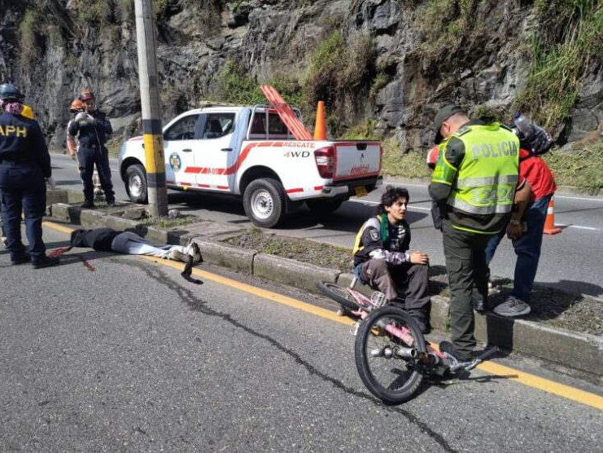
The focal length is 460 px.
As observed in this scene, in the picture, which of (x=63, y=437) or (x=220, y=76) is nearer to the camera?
(x=63, y=437)

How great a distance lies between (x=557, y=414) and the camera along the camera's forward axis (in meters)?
2.57

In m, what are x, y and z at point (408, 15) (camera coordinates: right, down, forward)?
(3.97, -7.83, 17.27)

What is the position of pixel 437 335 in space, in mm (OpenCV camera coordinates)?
(1052, 841, 3589)

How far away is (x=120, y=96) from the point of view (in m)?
30.0

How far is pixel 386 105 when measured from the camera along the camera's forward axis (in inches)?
678

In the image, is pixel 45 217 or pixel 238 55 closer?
pixel 45 217

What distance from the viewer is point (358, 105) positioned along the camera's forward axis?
18.3m

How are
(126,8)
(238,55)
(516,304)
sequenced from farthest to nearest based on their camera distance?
(126,8) > (238,55) > (516,304)

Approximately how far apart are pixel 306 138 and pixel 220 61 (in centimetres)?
1917

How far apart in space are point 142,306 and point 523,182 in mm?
3280

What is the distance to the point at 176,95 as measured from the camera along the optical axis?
2729 cm

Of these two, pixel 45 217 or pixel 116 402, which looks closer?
pixel 116 402

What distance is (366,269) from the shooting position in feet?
12.1

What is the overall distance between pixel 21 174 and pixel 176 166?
339 centimetres

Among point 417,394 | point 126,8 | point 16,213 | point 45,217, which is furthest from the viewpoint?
point 126,8

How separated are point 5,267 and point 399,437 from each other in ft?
16.1

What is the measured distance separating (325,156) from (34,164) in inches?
143

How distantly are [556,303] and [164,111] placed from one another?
2688cm

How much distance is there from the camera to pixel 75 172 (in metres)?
17.5

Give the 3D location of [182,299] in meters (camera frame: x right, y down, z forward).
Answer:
(-1.10, 0.68, 4.32)

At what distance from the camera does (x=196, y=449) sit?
232cm

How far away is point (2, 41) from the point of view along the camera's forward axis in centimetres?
3731
